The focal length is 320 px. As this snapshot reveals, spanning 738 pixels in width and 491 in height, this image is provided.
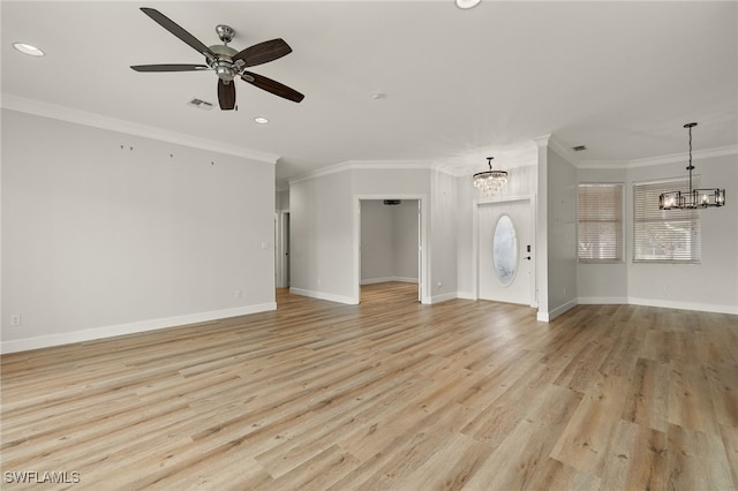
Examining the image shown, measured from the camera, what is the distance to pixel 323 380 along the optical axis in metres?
2.96

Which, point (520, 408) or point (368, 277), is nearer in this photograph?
point (520, 408)

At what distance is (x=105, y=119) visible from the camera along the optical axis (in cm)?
427

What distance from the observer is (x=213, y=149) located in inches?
210

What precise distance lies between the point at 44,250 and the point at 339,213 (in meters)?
4.47

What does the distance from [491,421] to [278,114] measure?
13.2 ft

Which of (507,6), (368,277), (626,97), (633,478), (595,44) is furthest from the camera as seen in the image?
(368,277)

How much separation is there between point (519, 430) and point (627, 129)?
478 cm

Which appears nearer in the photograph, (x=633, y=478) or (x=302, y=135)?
(x=633, y=478)

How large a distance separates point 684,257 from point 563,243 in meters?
2.44

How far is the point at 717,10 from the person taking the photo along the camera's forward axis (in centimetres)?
230

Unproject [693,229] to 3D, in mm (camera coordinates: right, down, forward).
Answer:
(6015, -288, 6012)

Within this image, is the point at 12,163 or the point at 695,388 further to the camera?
the point at 12,163

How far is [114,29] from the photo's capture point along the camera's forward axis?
8.20 feet

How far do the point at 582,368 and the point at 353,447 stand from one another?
2.59 m

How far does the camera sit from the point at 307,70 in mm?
3098

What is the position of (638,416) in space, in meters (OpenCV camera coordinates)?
(1.96, 1.25, 2.36)

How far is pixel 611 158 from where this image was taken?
6352 mm

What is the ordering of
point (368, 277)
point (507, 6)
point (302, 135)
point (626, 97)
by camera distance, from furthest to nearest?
1. point (368, 277)
2. point (302, 135)
3. point (626, 97)
4. point (507, 6)

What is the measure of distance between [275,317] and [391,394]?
3327mm

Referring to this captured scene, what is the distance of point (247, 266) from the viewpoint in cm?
577

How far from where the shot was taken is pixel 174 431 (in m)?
2.17

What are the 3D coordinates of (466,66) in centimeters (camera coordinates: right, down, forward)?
(91, -167, 302)
